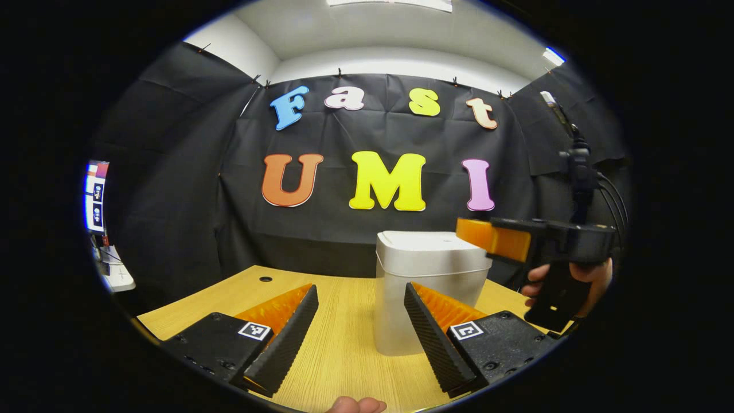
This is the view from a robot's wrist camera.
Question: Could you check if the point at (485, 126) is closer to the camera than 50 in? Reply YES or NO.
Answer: YES

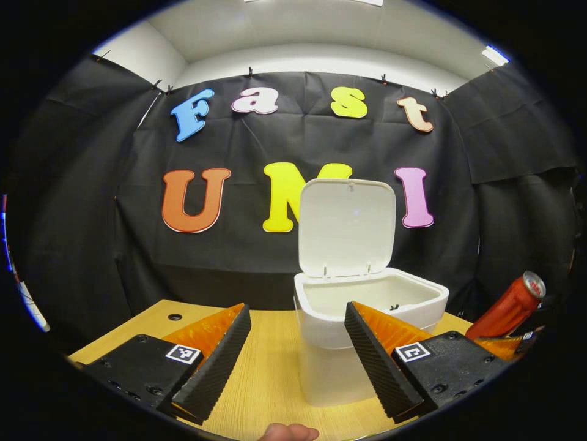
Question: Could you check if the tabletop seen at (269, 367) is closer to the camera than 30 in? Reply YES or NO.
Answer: YES

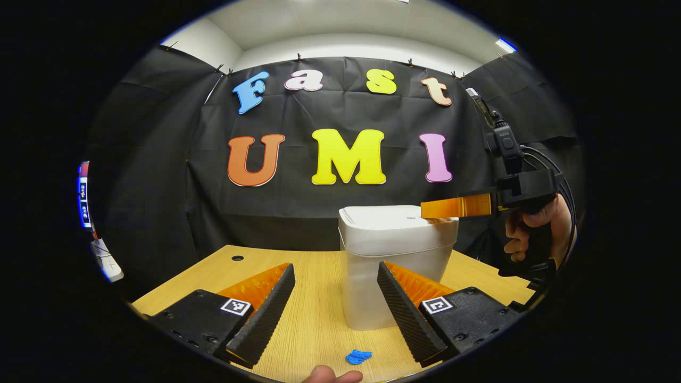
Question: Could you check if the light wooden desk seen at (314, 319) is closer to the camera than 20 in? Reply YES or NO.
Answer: YES

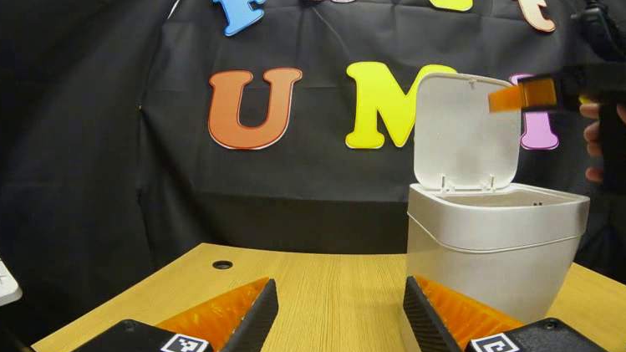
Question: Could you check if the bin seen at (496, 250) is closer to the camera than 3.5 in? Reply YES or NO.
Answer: NO

